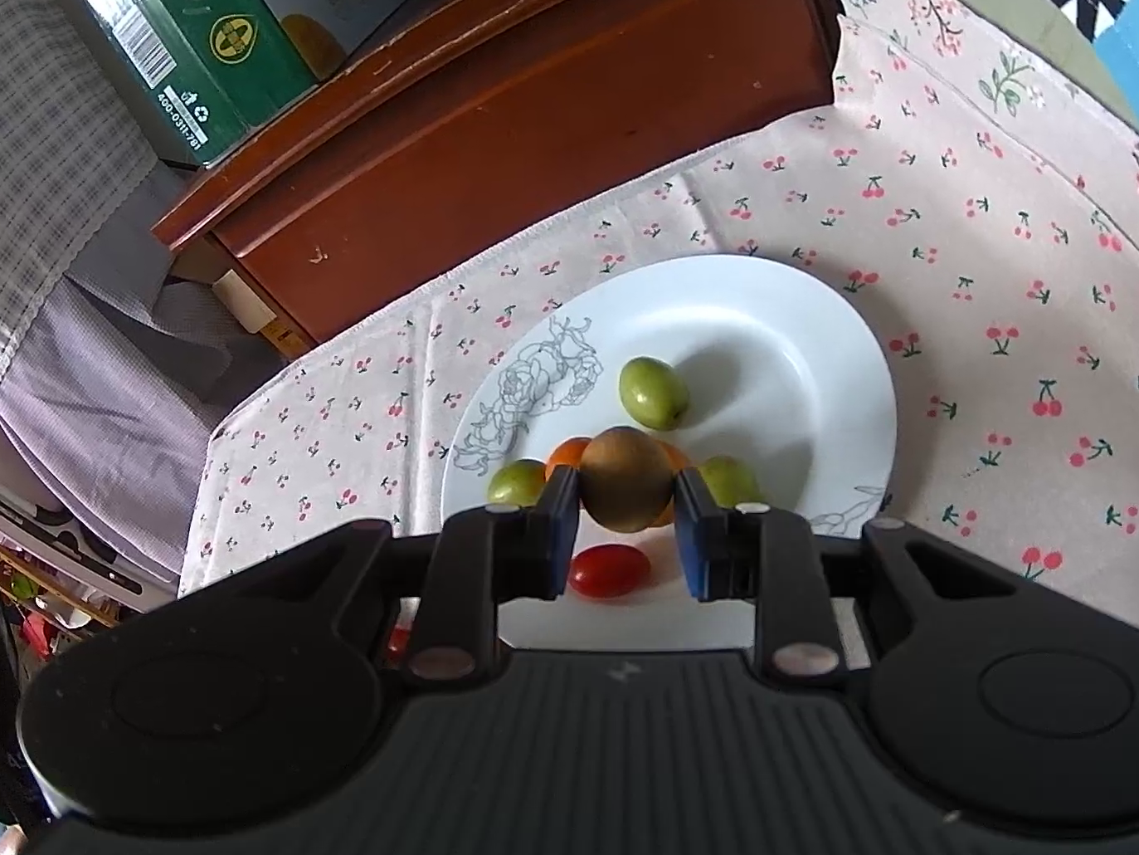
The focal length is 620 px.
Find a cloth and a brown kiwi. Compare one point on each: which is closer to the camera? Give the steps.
Cloth: pixel (1089, 435), depth ≈ 18.0 cm
Brown kiwi: pixel (624, 465), depth ≈ 13.8 cm
Compare the depths: 13.8 < 18.0
Closer to the camera: brown kiwi
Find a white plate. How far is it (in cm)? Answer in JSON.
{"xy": [781, 363], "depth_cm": 26.5}
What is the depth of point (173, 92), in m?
0.291
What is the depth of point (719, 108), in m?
0.377
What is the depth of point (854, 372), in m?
0.235
